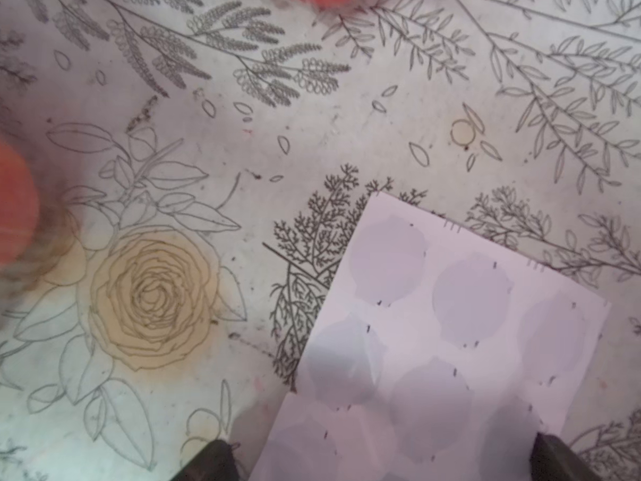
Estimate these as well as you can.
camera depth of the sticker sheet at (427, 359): 96 mm.
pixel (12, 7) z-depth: 132 mm.
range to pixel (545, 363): 90 mm.
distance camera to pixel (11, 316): 120 mm.
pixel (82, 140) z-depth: 123 mm.
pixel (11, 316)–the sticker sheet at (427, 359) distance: 121 mm.
